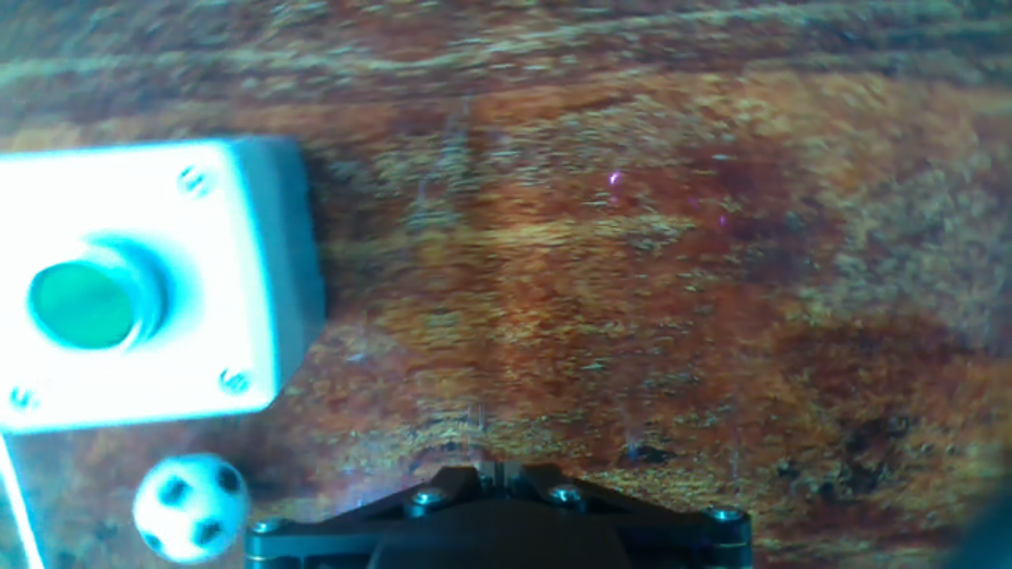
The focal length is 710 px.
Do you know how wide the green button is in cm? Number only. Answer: 2.5
